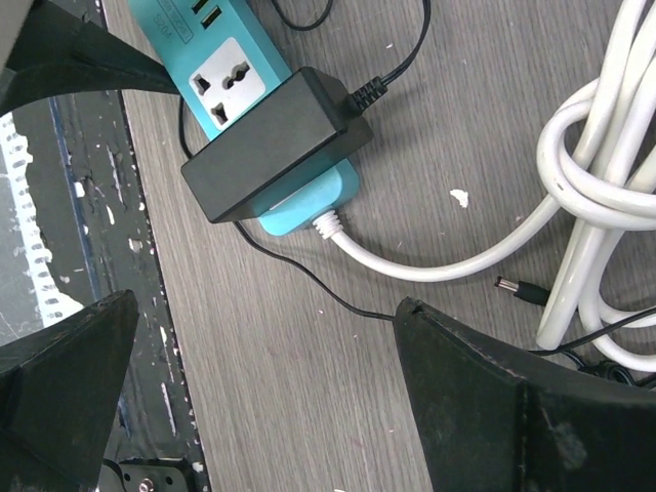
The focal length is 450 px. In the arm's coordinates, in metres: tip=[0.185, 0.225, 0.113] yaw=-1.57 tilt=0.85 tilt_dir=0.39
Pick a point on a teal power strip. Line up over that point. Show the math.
Teal power strip: at (212, 45)
Where the gripper would land: (340, 265)
Gap right in the image ≈ -0.057 m
Gap up in the image ≈ 0.112 m
Image right, in the arm's axes = (cos(yaw), sin(yaw)) = (cos(-1.57), sin(-1.57)) = (0.001, -1.000)
Image up, in the arm's axes = (-sin(yaw), cos(yaw)) = (1.000, 0.001)
Move = gap right · image right + gap up · image up = -0.057 · (0.001, -1.000) + 0.112 · (1.000, 0.001) = (0.112, 0.057) m
New position = tip + move = (0.185, 0.225) + (0.112, 0.057) = (0.297, 0.282) m
Length of the move = √(0.112² + 0.057²) = 0.126 m
Lined up to begin with (within 0.02 m)? 0.126 ≥ 0.02, so no
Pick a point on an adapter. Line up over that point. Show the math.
Adapter: at (303, 128)
Where the gripper would land: (340, 265)
Gap right in the image ≈ 0.005 m (measured in the arm's xy plane; from this camera angle, the point appears left of the landing spot)
Gap up in the image ≈ 0.061 m
Image right, in the arm's axes = (cos(yaw), sin(yaw)) = (cos(-1.57), sin(-1.57)) = (0.001, -1.000)
Image up, in the arm's axes = (-sin(yaw), cos(yaw)) = (1.000, 0.001)
Move = gap right · image right + gap up · image up = 0.005 · (0.001, -1.000) + 0.061 · (1.000, 0.001) = (0.061, -0.005) m
New position = tip + move = (0.185, 0.225) + (0.061, -0.005) = (0.246, 0.220) m
Length of the move = √(0.061² + (-0.005)²) = 0.061 m
Lined up to begin with (within 0.02 m)? 0.061 ≥ 0.02, so no
